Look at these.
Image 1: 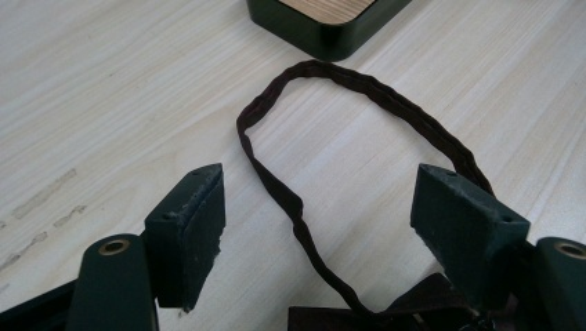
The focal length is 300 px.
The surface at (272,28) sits 22.1 cm from the camera.
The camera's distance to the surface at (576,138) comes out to 17.0 cm.
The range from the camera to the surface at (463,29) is 21.6 cm.
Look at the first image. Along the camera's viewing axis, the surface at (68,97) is 20.8 cm out.
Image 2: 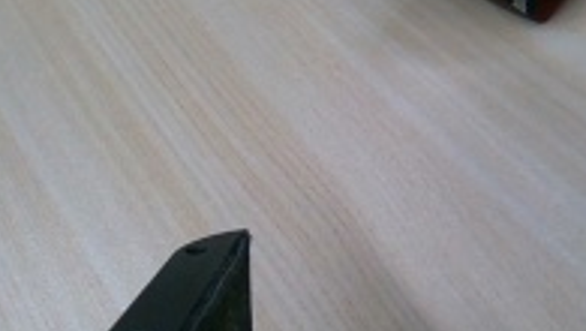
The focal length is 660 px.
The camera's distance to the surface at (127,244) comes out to 16.0 cm.
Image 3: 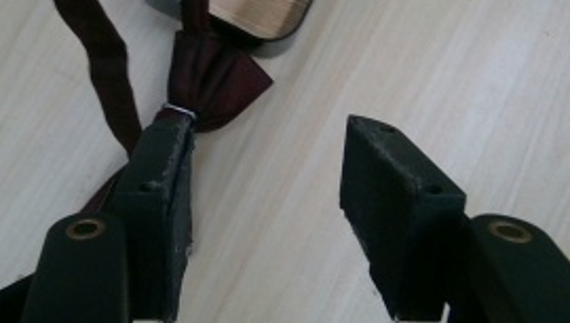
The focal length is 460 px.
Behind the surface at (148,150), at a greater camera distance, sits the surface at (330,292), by 16.1 cm.
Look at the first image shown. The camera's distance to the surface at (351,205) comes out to 16.0 cm.
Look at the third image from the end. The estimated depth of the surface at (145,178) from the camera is 17.4 cm.
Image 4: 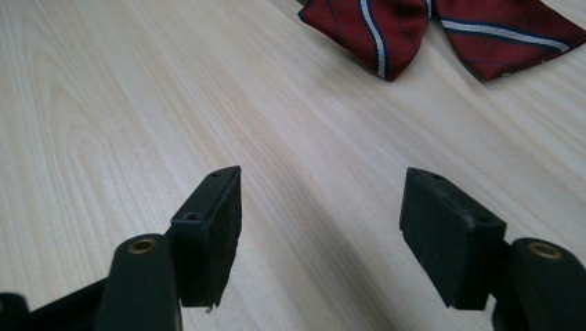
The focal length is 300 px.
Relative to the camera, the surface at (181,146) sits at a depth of 16.5 cm.
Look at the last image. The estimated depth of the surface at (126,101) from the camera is 18.2 cm.
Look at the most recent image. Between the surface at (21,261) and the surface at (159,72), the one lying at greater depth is the surface at (159,72).
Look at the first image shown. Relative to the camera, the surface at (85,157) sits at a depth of 18.4 cm.
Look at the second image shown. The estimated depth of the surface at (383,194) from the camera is 15.2 cm.
